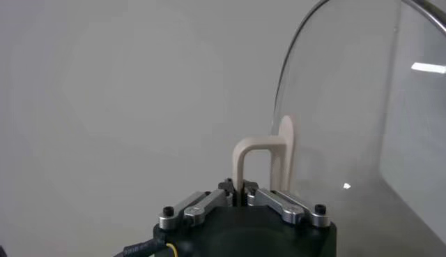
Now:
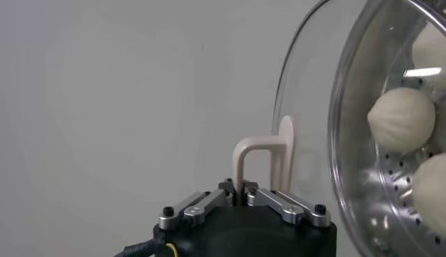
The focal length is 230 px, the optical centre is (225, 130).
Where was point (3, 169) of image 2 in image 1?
[18, 68]
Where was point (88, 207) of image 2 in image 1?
[100, 91]
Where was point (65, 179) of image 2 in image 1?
[72, 67]
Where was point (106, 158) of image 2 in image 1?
[103, 36]
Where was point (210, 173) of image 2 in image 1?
[206, 29]
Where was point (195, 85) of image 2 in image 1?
out of view
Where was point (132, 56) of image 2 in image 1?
out of view
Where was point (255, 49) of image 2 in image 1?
out of view
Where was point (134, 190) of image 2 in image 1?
[137, 64]
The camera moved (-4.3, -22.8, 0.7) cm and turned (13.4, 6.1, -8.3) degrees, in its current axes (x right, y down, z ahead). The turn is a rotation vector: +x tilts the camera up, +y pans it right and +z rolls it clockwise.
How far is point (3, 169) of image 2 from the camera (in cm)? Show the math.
Same point in image 1: (18, 68)
Lens distortion: small
Corrected for the turn = (18, 68) rotated by (-13.4, -6.1, 8.3) degrees = (-10, 87)
Disparity in y = 87 − 169 = -82 px
Pixels from centre = 87 − 130 = -43 px
Depth = (focal length × move down − pixels from centre × move ahead) ÷ disparity = (230 × (-22.8) − (-43) × 0.7) ÷ (-82) = (-5244 − (-30.1)) ÷ (-82) = -5213.9 ÷ (-82) = 63.6 cm
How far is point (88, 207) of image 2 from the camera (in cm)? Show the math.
Same point in image 1: (100, 91)
Lens distortion: small
Corrected for the turn = (100, 91) rotated by (-13.4, -6.1, 8.3) degrees = (73, 124)
Disparity in y = 124 − 207 = -83 px
Pixels from centre = 124 − 130 = -6 px
Depth = (focal length × move down − pixels from centre × move ahead) ÷ disparity = (230 × (-22.8) − (-6) × 0.7) ÷ (-83) = (-5244 − (-4.2)) ÷ (-83) = -5239.8 ÷ (-83) = 63.1 cm
